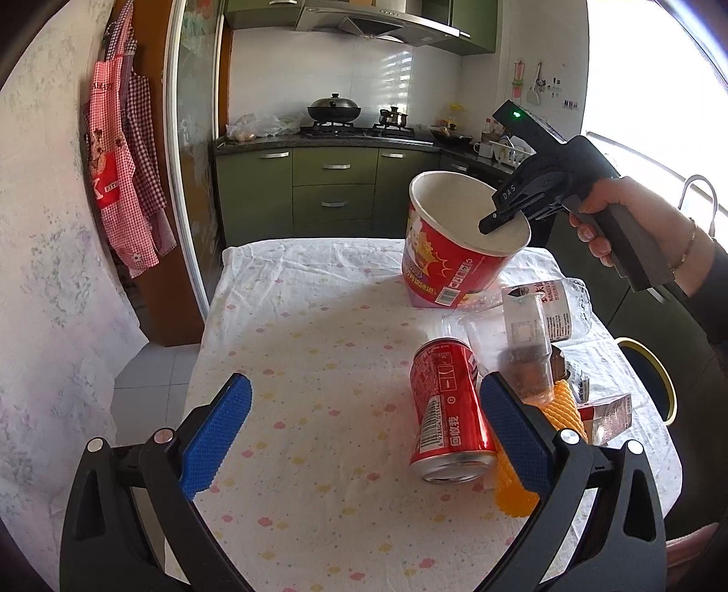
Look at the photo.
- whats closer to the camera the spot at <224, 207> or the spot at <455, 90>
- the spot at <224, 207>
- Please report the distance between the lens and the spot at <312, 517>.
- 16 cm
- What's the distance from my viewpoint to the spot at <508, 87>?
- 130 cm
- How far does the spot at <471, 100> lie from the point of view of this shot?
- 159 cm
- Tell me how far into the scene the spot at <596, 263> sits, measured from the camera.
- 71 cm
- Checking: how far is the spot at <290, 214> from my camera right now?
- 146 cm
